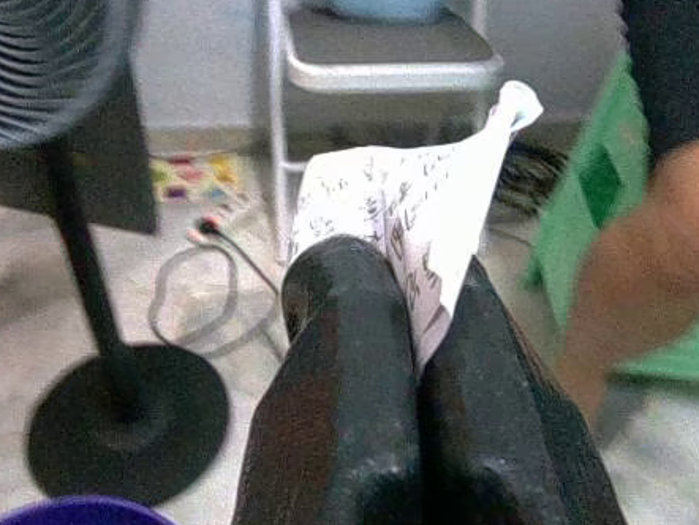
By how much does the camera's distance to pixel [78, 228] exceed its distance to pixel [332, 252]?
~64.6 centimeters
Work out how far pixel [260, 255] is from the camera's viewpoint.
~125.8 centimeters
What's the distance from my viewpoint to pixel [132, 514]?
~56.9 centimeters
